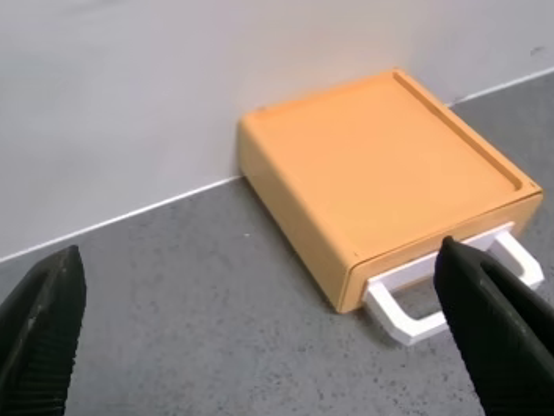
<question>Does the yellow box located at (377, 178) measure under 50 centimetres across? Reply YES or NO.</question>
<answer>YES</answer>
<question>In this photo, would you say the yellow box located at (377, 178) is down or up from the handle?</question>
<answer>up</answer>
